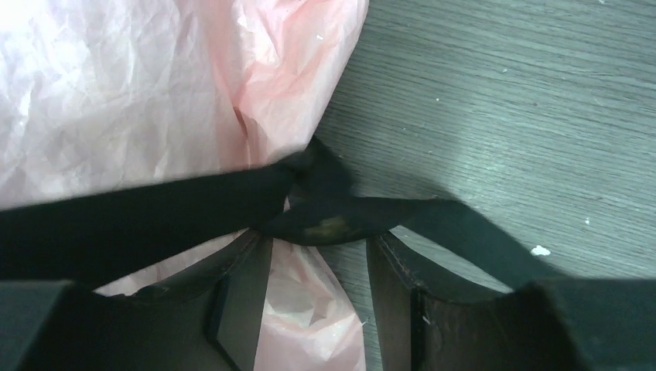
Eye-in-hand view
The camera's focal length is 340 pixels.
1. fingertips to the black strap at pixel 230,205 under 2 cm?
no
